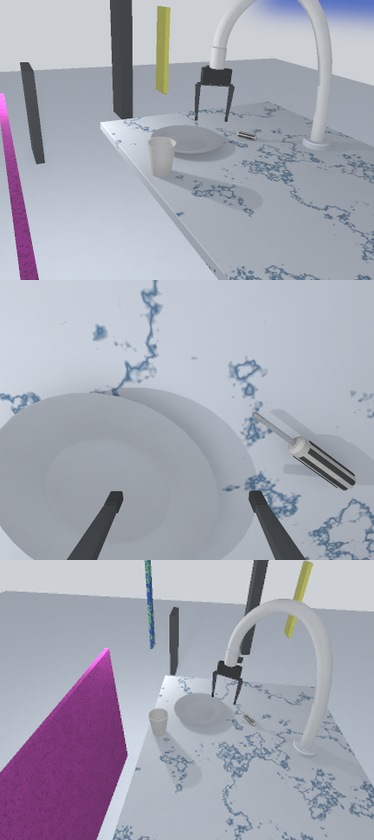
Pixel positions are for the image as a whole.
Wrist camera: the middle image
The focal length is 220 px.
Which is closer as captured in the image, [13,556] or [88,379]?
[88,379]

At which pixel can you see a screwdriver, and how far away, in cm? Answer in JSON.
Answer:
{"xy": [314, 458], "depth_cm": 20.2}

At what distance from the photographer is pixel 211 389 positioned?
203mm

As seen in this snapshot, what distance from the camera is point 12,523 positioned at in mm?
239

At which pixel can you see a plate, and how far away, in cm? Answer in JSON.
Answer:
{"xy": [94, 460], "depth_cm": 22.6}

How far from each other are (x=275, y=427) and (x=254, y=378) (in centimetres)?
4.9

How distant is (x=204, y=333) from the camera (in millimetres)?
187

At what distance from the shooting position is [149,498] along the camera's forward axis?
240 mm

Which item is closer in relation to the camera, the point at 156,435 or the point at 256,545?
the point at 156,435

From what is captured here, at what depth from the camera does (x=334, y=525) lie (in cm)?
25.1

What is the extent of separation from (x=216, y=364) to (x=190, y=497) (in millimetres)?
136

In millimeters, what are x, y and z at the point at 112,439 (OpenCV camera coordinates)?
(-72, 19, 217)

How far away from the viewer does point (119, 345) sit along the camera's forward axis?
192 mm

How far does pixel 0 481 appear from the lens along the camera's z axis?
222mm

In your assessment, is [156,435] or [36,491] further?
[36,491]

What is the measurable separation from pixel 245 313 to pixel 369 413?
14.9 cm

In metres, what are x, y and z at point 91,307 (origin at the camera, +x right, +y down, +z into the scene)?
(-0.079, -0.093, 0.183)

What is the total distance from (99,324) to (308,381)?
188 millimetres

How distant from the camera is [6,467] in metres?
0.218
